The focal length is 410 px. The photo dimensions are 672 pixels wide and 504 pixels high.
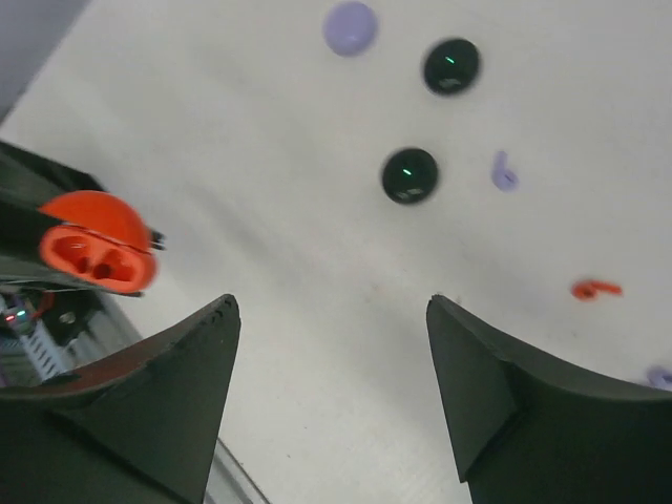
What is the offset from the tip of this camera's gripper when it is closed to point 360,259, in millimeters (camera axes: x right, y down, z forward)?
(22, -13, 211)

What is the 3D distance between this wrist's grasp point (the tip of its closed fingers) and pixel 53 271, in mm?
142

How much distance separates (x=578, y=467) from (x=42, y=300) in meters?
0.560

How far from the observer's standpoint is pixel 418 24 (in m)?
0.379

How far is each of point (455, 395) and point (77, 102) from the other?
590 mm

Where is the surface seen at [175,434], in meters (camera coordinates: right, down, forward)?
(-0.036, 0.040, 0.091)

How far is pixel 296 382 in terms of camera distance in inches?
14.21

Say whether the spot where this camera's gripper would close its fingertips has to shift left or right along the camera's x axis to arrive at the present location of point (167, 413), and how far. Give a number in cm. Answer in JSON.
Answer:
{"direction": "left", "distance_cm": 3.5}

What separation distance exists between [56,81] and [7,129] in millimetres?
99

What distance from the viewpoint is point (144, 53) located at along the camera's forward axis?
1.608 feet

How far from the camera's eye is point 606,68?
0.320m

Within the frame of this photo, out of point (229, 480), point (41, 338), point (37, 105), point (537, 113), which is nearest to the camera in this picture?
point (537, 113)

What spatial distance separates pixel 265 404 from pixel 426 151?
0.861 ft

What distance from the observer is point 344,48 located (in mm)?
387

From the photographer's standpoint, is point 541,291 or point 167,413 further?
point 541,291

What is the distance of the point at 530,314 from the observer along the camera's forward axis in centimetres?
31.0

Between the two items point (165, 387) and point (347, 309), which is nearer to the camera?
point (165, 387)

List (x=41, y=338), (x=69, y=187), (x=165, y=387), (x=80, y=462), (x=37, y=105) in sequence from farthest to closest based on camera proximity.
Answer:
(x=37, y=105) > (x=41, y=338) > (x=69, y=187) > (x=165, y=387) > (x=80, y=462)

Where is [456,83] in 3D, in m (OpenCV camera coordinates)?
(0.100, -0.144, 0.342)

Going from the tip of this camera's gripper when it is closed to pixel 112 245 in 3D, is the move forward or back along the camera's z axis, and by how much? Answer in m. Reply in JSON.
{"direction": "forward", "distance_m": 0.027}

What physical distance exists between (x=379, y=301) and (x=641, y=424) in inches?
11.88

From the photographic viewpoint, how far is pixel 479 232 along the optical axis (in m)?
0.331

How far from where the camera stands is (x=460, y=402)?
11.2cm

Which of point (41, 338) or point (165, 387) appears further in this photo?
point (41, 338)

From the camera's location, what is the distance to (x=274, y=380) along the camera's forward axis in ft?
1.207

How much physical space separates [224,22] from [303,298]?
0.328 m

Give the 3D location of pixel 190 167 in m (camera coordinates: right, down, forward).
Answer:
(-0.158, -0.094, 0.438)
